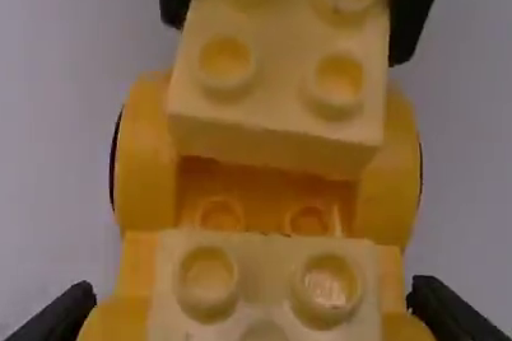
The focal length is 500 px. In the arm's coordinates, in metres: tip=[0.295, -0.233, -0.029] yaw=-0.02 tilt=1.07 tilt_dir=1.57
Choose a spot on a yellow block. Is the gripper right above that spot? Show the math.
Yellow block: pixel (280, 8)
Where the gripper would land: (255, 307)
Offset right in the image: about 0.004 m
Offset up in the image: about 0.035 m
Image right, in the arm's axes = (cos(yaw), sin(yaw)) = (cos(-0.02), sin(-0.02)) = (1.000, -0.020)
Image up, in the arm's axes = (-sin(yaw), cos(yaw)) = (0.020, 1.000)
Move = offset right * image right + offset up * image up = 0.004 * (1.000, -0.020) + 0.035 * (0.020, 1.000) = (0.005, 0.035) m
Target = tip + move = (0.295, -0.233) + (0.005, 0.035) = (0.300, -0.198) m
Distance to move = sqrt(0.005^2 + 0.035^2) = 0.035 m
Lined up (within 0.02 m)? 0.035 >= 0.02, so no
